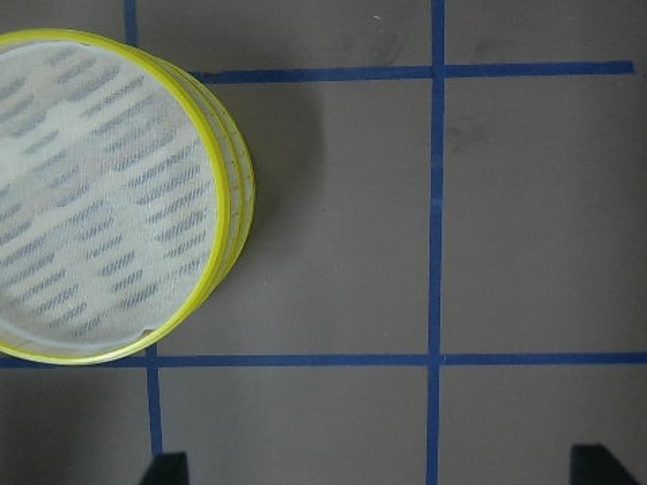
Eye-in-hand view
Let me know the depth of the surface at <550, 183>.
49.8 centimeters, roughly.
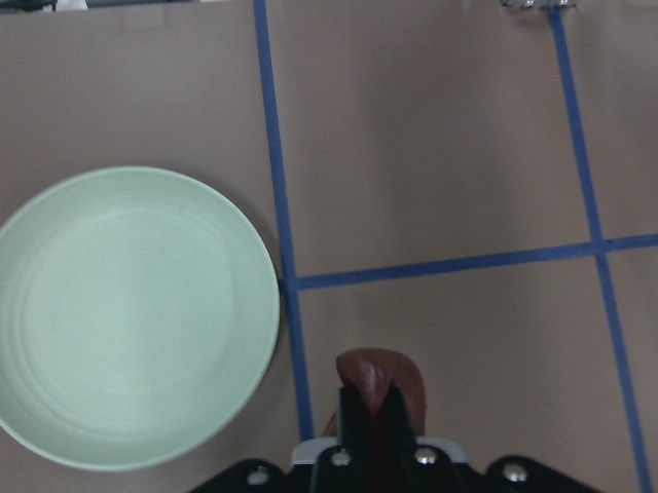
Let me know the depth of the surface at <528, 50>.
40.2 centimeters, roughly.
